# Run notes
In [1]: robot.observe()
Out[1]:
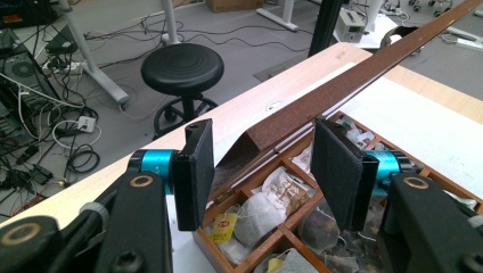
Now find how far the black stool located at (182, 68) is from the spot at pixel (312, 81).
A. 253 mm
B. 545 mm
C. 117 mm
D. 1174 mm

B

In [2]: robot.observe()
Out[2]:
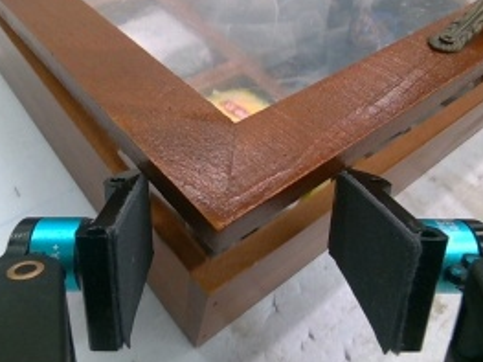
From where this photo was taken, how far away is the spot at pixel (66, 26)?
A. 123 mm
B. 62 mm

A

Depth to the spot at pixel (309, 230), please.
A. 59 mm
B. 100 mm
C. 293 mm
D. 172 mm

B

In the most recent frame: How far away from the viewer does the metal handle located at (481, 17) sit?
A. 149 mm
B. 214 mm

A

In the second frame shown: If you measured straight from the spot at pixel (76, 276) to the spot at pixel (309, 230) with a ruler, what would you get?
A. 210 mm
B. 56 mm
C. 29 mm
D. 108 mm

B

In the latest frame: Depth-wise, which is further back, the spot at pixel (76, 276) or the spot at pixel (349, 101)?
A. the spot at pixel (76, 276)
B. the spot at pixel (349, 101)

B

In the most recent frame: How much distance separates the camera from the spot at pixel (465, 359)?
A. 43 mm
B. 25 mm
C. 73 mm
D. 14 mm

C

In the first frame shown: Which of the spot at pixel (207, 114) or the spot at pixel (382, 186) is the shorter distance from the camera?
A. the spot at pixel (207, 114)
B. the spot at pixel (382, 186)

B

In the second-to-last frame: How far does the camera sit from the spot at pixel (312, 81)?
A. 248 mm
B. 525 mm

B

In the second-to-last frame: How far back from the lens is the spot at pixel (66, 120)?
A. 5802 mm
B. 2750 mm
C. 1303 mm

C

